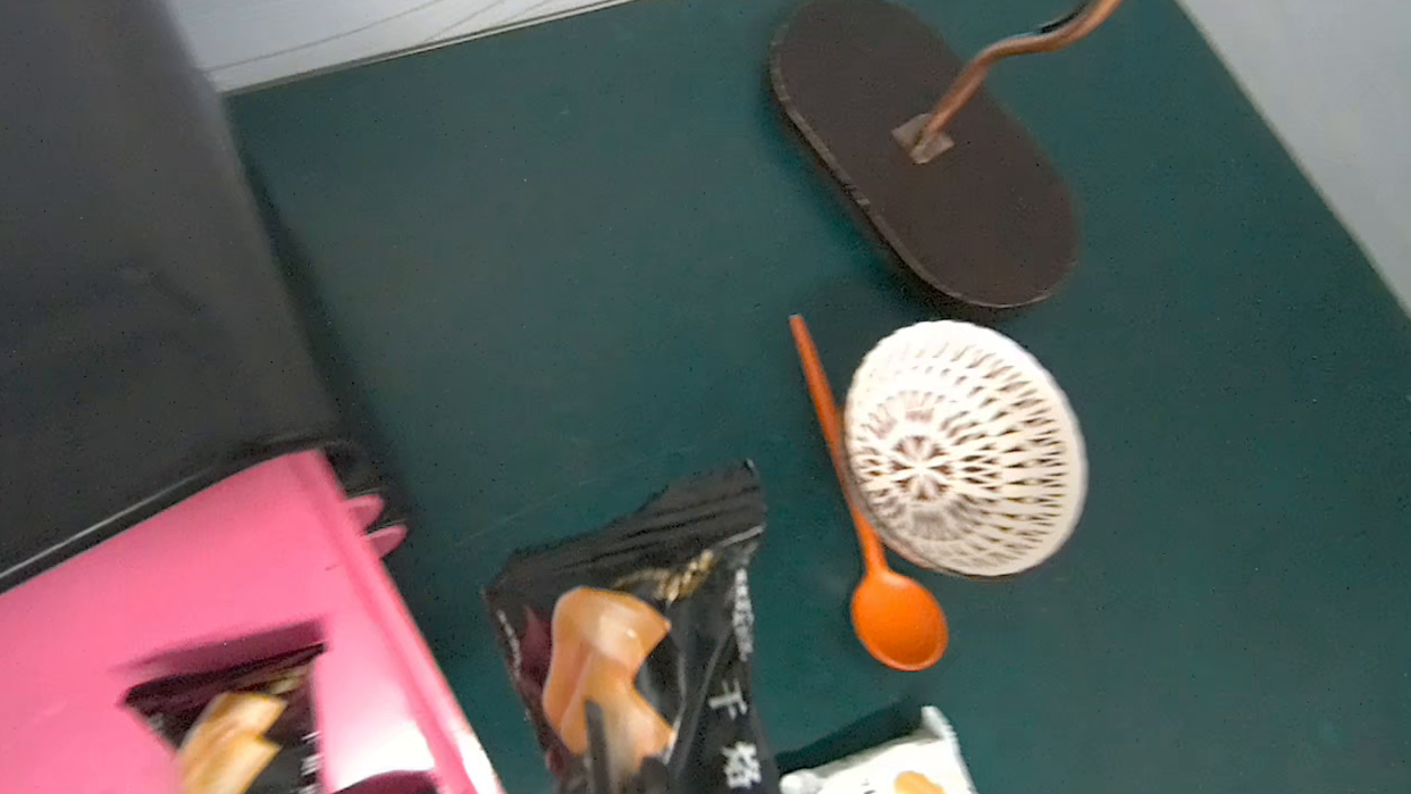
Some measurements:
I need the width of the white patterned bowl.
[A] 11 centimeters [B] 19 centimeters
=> [A] 11 centimeters
